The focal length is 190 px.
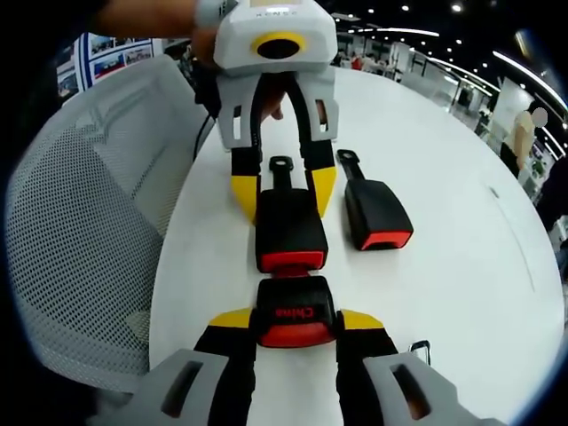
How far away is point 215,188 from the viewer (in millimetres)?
209

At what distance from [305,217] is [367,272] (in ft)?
0.244

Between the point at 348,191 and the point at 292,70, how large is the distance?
127 mm

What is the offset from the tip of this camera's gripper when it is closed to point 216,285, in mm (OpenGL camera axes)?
(-65, 7, -16)

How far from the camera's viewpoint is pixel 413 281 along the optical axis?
0.476ft

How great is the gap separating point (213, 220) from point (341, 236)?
128 mm

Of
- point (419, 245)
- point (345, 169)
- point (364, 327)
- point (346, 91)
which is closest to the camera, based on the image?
point (364, 327)

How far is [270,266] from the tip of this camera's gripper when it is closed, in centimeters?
3.5

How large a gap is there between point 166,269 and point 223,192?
0.106 meters

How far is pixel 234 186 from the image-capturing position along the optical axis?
0.495 feet

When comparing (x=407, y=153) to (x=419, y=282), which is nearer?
(x=419, y=282)

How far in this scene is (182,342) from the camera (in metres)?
0.109

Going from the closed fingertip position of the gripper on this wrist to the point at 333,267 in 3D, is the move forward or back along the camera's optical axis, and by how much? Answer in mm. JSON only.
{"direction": "forward", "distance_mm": 30}

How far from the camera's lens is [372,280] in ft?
0.483

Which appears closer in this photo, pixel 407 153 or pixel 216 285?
pixel 216 285

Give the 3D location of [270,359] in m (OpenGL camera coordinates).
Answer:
(-0.014, -0.101, -0.109)

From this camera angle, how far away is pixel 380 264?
15.7 cm

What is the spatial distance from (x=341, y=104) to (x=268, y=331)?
0.513 meters

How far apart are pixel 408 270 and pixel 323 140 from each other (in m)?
0.145

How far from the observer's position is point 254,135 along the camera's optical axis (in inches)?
5.34

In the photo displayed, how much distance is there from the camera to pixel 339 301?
0.451 ft

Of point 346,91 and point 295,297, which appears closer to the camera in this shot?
point 295,297

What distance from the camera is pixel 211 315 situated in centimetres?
12.6

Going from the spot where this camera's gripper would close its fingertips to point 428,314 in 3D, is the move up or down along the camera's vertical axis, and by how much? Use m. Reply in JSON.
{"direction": "down", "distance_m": 0.027}

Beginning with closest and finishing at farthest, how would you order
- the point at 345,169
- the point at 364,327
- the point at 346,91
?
the point at 364,327, the point at 345,169, the point at 346,91

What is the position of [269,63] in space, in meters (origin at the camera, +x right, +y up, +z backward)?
(-0.013, 0.101, -0.090)

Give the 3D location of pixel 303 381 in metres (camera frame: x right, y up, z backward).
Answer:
(0.010, -0.116, -0.098)
